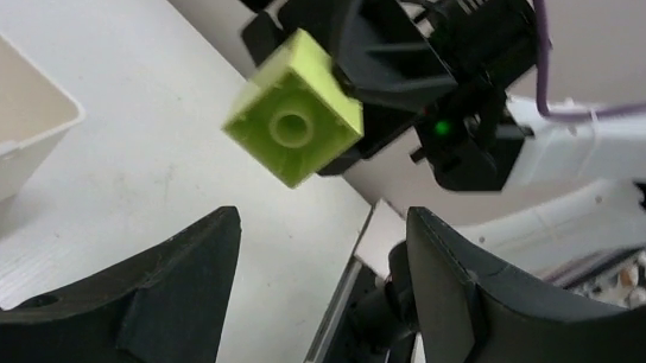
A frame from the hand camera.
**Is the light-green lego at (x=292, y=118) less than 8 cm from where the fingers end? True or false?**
True.

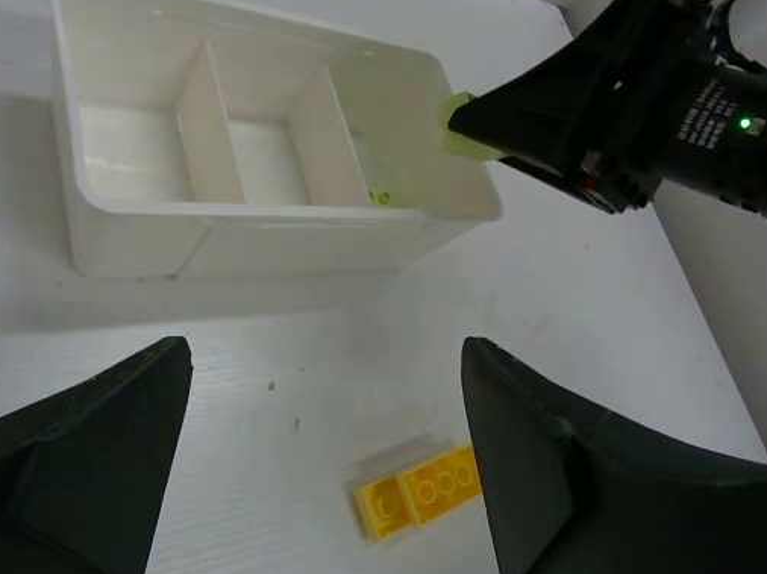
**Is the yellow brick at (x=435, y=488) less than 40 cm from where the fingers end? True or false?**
True.

